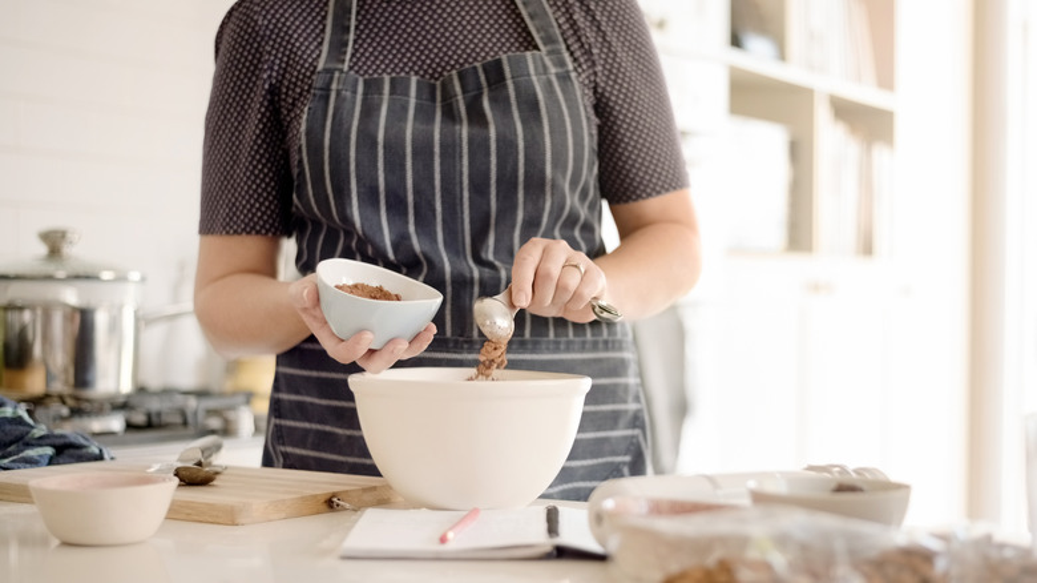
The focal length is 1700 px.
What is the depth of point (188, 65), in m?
3.645
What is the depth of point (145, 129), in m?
3.570
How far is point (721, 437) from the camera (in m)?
4.068
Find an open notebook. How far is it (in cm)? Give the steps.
Pixel: (472, 538)
Edges: (347, 535), (589, 533)
Apparent size = sqrt((589 - 347)^2 + (535 - 533)^2) = 242 px
Physical size ≈ 22.2 cm
Distance = focal length * physical size / apparent size = 1700 * 22.2 / 242 = 156.0 cm
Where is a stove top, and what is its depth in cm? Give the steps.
Pixel: (146, 415)
Edges: (29, 413), (253, 415)
Apparent size = sqrt((253 - 29)^2 + (415 - 413)^2) = 224 px
Physical size ≈ 42.6 cm
Distance = focal length * physical size / apparent size = 1700 * 42.6 / 224 = 323.3 cm
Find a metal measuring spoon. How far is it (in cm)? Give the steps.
Pixel: (505, 312)
Edges: (475, 316), (621, 313)
Apparent size = sqrt((621 - 475)^2 + (316 - 313)^2) = 146 px
Physical size ≈ 15.7 cm
Distance = focal length * physical size / apparent size = 1700 * 15.7 / 146 = 182.8 cm
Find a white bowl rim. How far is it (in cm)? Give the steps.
Pixel: (824, 494)
Edges: (746, 487), (910, 487)
Apparent size = 910 - 746 = 164 px
Physical size ≈ 13.8 cm
Distance = focal length * physical size / apparent size = 1700 * 13.8 / 164 = 143.0 cm
